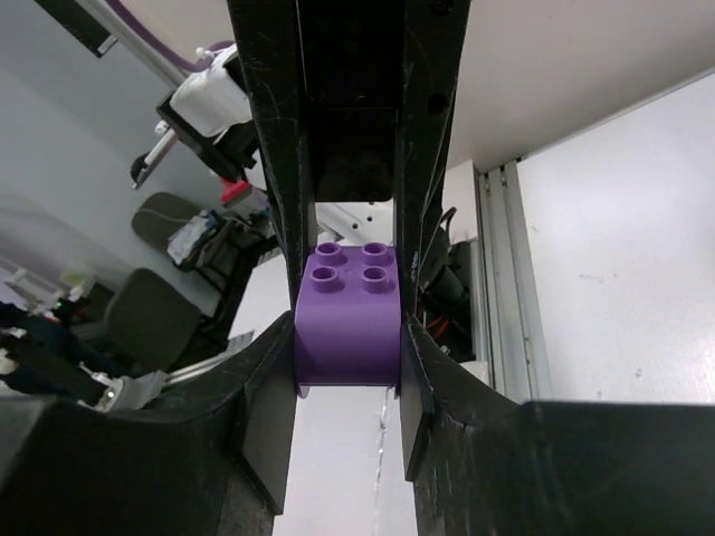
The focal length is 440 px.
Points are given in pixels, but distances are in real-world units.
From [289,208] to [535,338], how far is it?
426mm

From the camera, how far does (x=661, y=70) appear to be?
629 mm

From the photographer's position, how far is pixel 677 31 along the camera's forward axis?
0.592m

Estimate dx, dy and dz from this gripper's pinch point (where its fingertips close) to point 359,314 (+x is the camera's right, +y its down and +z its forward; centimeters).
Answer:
(0.3, -0.4, -1.8)

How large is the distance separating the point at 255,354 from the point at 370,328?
0.038m

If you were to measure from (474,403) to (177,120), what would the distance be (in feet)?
1.580

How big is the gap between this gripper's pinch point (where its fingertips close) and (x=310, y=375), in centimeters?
2.6

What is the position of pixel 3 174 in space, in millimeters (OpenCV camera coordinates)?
(-1799, -446, 2146)

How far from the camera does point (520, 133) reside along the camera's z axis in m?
0.732

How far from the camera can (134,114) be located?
8.018 ft

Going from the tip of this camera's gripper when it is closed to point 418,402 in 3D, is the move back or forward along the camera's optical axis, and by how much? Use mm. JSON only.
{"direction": "back", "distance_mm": 61}

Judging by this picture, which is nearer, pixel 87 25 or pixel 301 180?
pixel 301 180

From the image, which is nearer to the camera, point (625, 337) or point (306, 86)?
point (306, 86)

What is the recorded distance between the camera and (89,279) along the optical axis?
251.1cm

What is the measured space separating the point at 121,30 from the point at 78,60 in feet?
7.160

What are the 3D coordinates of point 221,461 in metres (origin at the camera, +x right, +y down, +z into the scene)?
(-0.022, 0.030, 0.066)

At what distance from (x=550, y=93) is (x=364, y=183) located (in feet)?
1.942

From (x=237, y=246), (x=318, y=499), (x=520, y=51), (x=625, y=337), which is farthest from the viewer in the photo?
(x=237, y=246)

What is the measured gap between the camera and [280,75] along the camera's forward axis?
0.154 meters

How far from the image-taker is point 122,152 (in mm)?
2564

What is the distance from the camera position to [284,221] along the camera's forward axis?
6.22 inches

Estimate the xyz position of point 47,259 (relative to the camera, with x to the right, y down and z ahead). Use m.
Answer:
(-1.848, -0.030, 2.505)

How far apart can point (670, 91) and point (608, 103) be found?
0.290 feet

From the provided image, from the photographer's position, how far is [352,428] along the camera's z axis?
60.1 cm

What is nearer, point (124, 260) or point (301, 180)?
point (301, 180)

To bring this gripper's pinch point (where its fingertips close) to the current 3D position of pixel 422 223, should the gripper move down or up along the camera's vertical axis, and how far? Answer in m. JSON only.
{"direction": "up", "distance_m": 0.034}

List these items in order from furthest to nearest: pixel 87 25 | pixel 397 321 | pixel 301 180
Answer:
pixel 87 25 → pixel 301 180 → pixel 397 321
